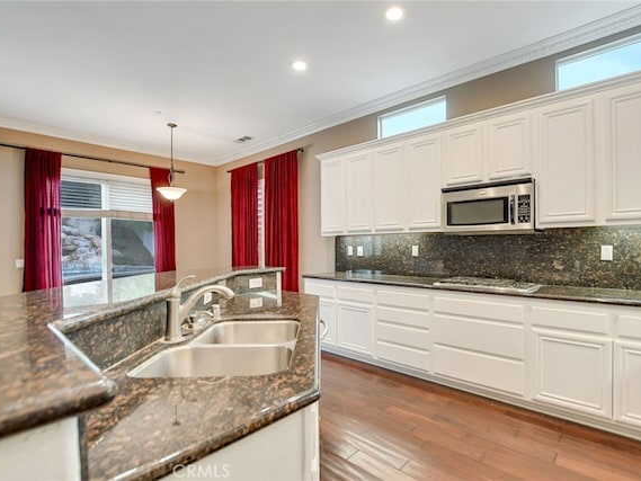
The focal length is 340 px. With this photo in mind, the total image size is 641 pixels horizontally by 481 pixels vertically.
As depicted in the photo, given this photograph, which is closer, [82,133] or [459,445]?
[459,445]

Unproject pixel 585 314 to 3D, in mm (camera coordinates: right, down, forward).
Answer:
(1773, 497, 2195)

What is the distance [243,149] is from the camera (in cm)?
581

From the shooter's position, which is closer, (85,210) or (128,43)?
(128,43)

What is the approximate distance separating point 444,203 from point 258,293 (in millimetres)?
1880

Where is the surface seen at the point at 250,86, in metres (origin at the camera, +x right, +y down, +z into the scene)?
(-0.73, -1.62, 3.58)

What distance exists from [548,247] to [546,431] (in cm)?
143

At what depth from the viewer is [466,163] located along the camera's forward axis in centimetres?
300

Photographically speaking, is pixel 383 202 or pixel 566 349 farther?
pixel 383 202

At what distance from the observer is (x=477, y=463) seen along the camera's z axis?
1.94m

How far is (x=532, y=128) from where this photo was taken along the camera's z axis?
2.64m

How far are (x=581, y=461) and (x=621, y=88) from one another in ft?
7.97

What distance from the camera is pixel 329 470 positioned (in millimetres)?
1926

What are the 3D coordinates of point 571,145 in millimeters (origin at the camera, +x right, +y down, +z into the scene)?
(1886, -710, 2464)

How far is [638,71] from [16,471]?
336cm

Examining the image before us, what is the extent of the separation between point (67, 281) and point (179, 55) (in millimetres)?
3711

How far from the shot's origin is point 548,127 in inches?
101

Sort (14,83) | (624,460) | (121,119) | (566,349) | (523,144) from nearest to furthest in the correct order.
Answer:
(624,460) < (566,349) < (523,144) < (14,83) < (121,119)

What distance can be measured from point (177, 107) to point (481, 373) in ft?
14.0

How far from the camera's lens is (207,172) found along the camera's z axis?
6.52 meters

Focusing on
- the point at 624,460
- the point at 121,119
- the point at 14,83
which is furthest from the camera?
the point at 121,119

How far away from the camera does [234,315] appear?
6.46ft

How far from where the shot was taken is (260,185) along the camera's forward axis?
5.66 metres
